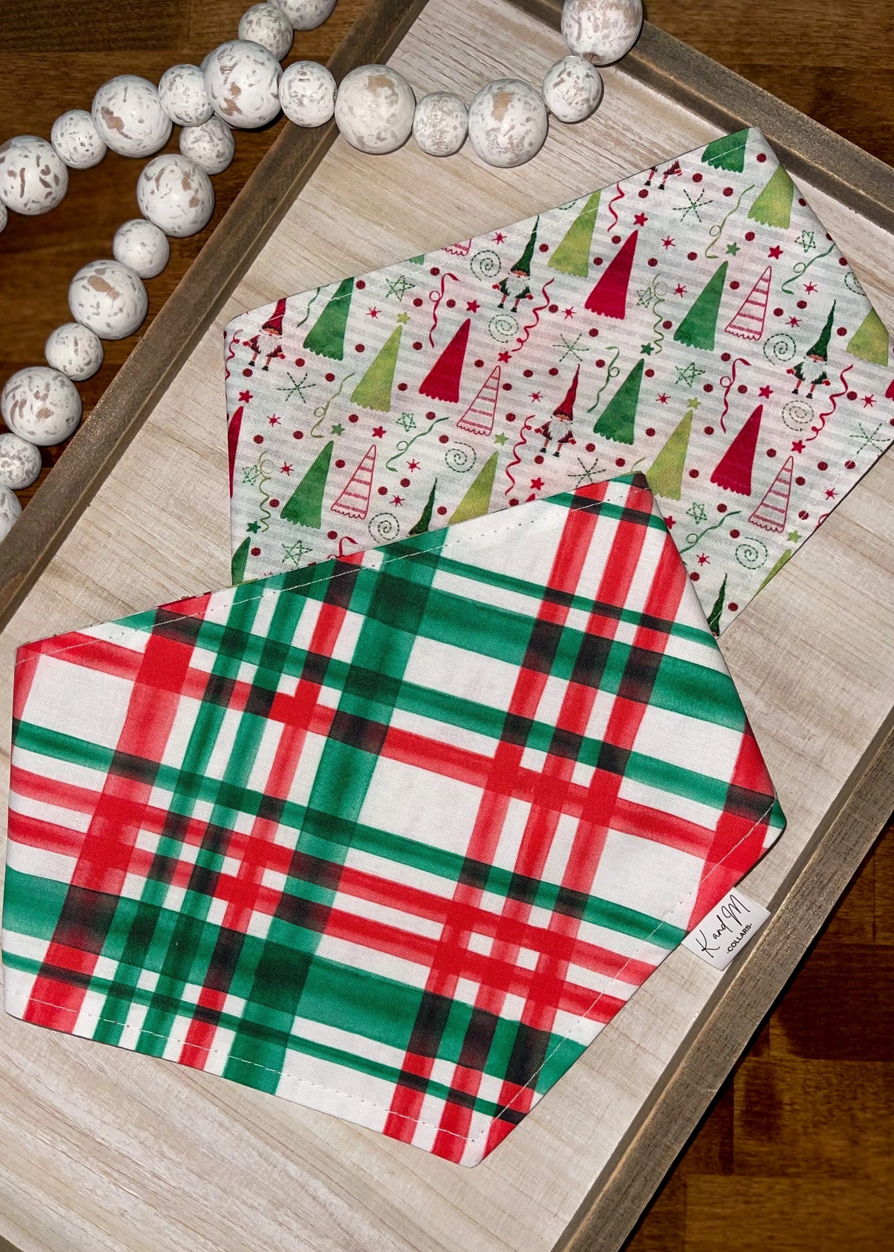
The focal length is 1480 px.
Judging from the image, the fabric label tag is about 0.02 meters long.
